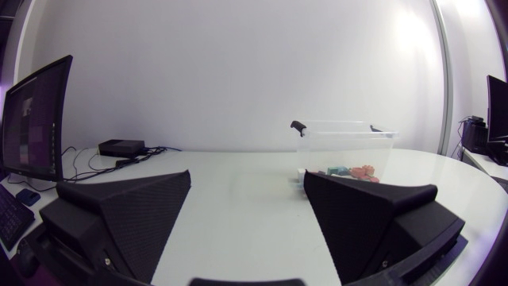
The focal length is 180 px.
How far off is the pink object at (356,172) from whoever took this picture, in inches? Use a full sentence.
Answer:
From the lens, the pink object at (356,172) is about 15.1 in away.
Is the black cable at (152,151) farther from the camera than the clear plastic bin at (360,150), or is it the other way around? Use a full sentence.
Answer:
Out of the black cable at (152,151) and the clear plastic bin at (360,150), the one further from the camera is the black cable.
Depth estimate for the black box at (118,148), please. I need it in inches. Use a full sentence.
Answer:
Looking through the camera, the black box at (118,148) is about 26.3 in away.
